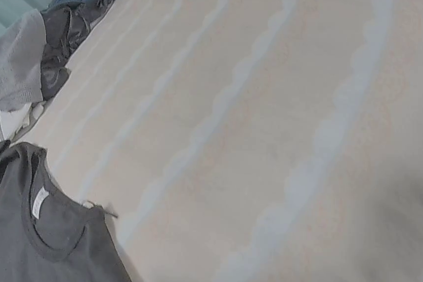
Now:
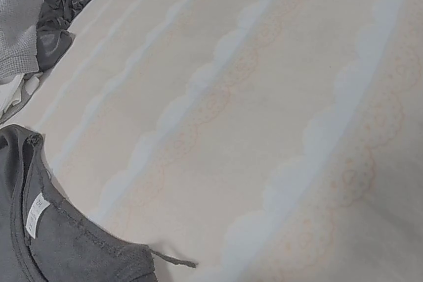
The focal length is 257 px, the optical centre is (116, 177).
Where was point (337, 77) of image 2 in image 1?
[216, 99]
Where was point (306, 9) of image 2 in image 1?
[212, 53]
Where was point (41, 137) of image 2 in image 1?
[44, 150]
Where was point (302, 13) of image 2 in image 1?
[209, 56]
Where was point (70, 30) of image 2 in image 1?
[67, 66]
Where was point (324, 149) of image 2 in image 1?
[199, 143]
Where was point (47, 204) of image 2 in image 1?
[47, 193]
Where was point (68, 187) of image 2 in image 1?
[61, 182]
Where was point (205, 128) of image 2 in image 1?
[141, 138]
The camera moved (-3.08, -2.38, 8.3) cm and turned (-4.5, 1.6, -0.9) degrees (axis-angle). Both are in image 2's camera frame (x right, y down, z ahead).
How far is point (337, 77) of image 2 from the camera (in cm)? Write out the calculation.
Match in image 1: (216, 99)
Lens distortion: too large to triangulate
Estimated depth ≈ 8.9 cm
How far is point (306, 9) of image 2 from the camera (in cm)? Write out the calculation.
Match in image 1: (212, 53)
Lens distortion: too large to triangulate
Estimated depth ≈ 11.0 cm
